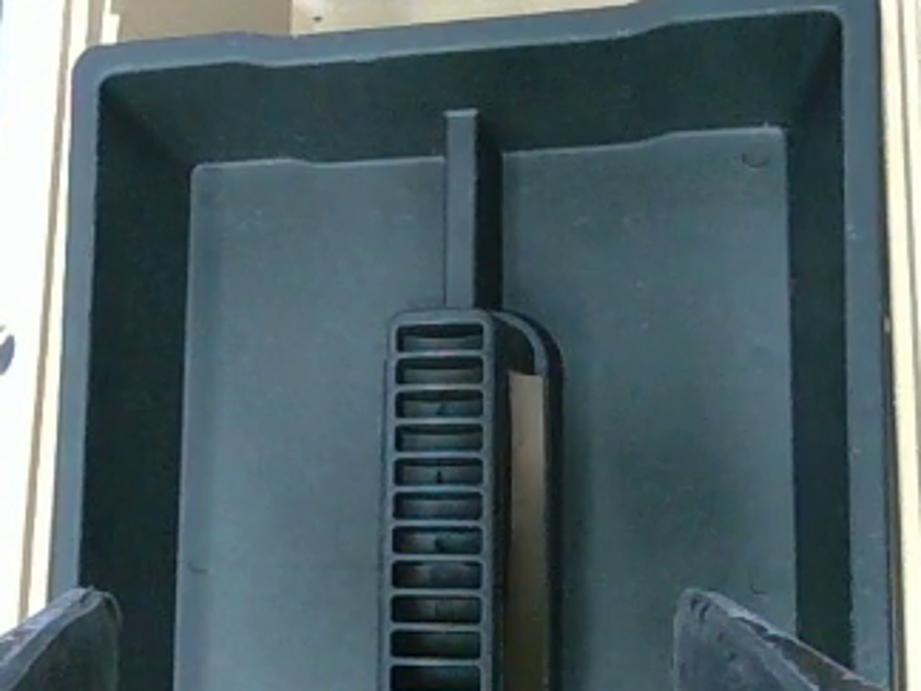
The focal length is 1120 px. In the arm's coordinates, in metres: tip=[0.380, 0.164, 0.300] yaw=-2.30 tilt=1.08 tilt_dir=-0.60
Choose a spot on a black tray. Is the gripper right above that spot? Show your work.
Black tray: at (680, 180)
Where the gripper would land: (534, 663)
Offset right in the picture ≈ 0.043 m
Offset up in the picture ≈ 0.131 m
Picture right, in the arm's axes = (cos(yaw), sin(yaw)) = (cos(-2.30), sin(-2.30)) = (-0.666, -0.746)
Picture up, in the arm's axes = (-sin(yaw), cos(yaw)) = (0.746, -0.666)
Move = offset right × picture right + offset up × picture up = 0.043 × (-0.666, -0.746) + 0.131 × (0.746, -0.666) = (0.069, -0.119) m
New position = tip + move = (0.380, 0.164) + (0.069, -0.119) = (0.449, 0.045) m
Distance to move = √(0.069² + (-0.119)²) = 0.138 m
Lined up (within 0.02 m)? 0.138 ≥ 0.02, so no
